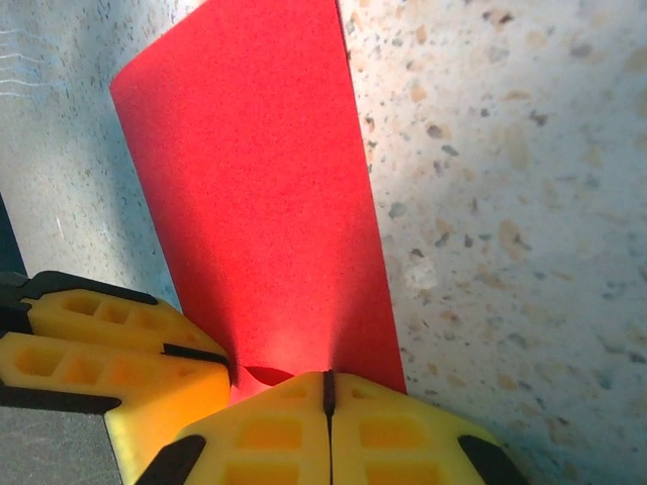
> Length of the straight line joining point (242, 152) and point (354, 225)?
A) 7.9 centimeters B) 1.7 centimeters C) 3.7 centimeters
C
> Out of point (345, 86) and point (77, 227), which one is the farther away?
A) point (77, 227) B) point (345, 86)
A
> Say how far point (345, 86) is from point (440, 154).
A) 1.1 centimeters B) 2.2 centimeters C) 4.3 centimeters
B
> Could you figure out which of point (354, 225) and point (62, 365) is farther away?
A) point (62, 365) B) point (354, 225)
A
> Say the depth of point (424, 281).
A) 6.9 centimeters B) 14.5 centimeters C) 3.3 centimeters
A
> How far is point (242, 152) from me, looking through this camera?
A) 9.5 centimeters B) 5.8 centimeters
A
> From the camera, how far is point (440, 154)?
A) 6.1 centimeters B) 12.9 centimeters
A
